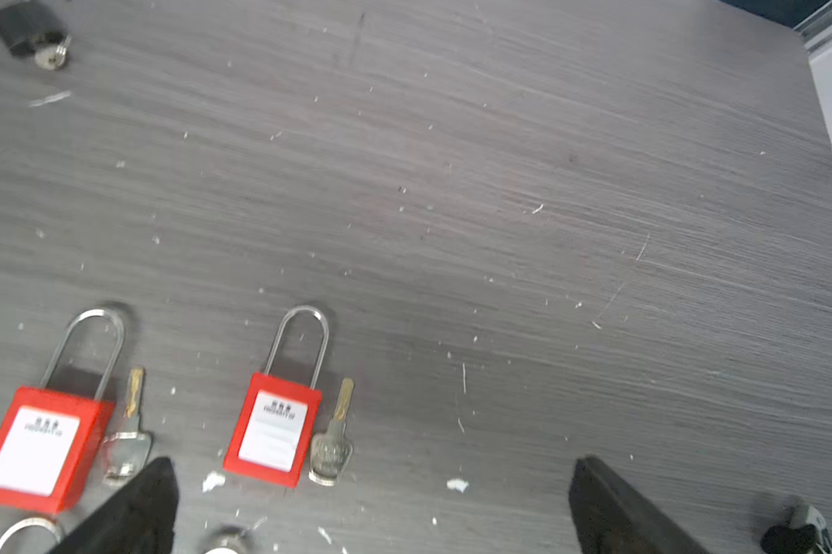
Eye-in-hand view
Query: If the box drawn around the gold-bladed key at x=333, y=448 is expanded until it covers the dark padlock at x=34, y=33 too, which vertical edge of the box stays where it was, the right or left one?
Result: Right.
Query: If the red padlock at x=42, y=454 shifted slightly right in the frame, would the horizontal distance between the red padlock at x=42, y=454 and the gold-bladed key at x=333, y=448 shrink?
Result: Yes.
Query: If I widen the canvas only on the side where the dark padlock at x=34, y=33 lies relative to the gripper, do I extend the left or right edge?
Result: Left.
